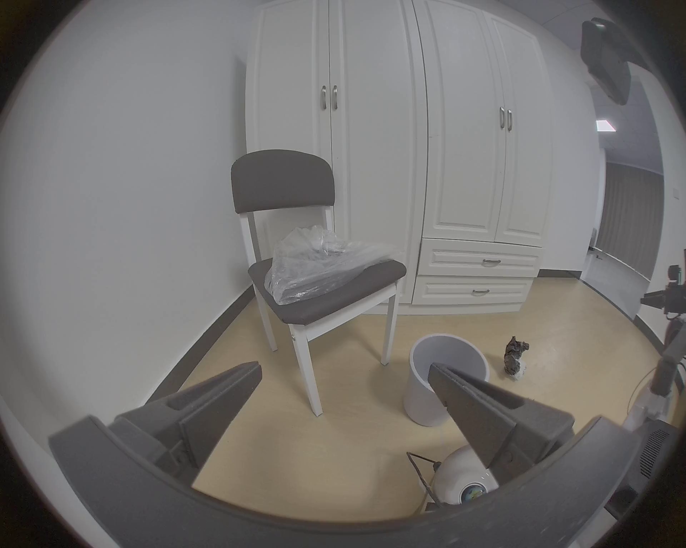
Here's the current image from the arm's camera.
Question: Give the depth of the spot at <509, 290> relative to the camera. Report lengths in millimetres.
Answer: About 849 mm.

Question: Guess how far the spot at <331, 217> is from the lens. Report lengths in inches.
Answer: About 31.5 in.

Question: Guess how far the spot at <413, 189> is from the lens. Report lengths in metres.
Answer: About 0.712 m.

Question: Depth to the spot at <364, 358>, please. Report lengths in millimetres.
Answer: About 737 mm.

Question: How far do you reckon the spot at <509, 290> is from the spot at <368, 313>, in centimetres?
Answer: About 85.4 cm.

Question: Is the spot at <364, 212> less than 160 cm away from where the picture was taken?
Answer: Yes.

